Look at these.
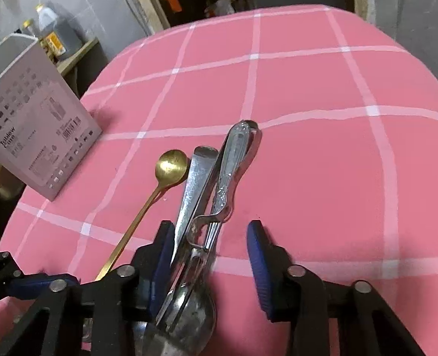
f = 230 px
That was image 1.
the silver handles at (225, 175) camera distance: 14.2 cm
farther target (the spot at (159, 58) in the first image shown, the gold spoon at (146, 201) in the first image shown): The spot at (159, 58) in the first image shown
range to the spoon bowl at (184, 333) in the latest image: 9.4 cm
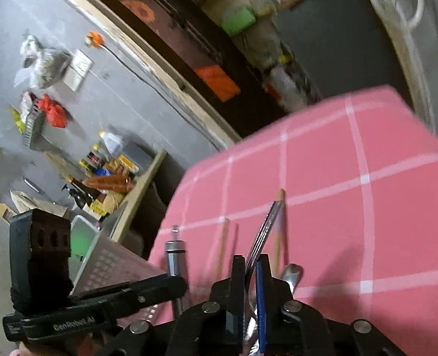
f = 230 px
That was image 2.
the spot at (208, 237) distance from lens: 30.1 cm
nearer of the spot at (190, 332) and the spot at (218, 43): The spot at (190, 332)
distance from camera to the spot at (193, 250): 30.8 cm
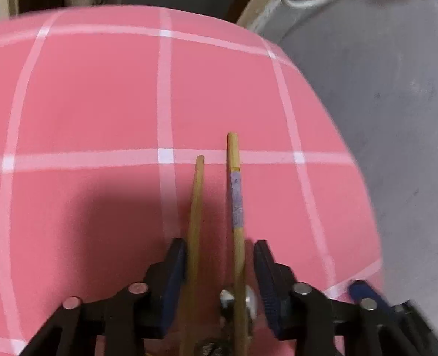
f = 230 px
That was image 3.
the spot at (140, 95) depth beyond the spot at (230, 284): 2.4 cm
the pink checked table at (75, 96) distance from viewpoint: 11.8 cm
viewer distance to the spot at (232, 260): 11.9 cm
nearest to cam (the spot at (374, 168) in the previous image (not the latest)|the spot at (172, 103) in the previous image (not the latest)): The spot at (374, 168) in the previous image (not the latest)
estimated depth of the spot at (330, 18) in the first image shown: 21.7 cm
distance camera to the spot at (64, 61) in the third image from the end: 58.8 cm
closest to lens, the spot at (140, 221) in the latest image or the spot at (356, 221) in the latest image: The spot at (140, 221) in the latest image
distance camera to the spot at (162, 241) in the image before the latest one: 39.4 cm
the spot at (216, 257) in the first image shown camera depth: 12.4 cm
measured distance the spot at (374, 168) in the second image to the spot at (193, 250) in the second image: 25.0 cm
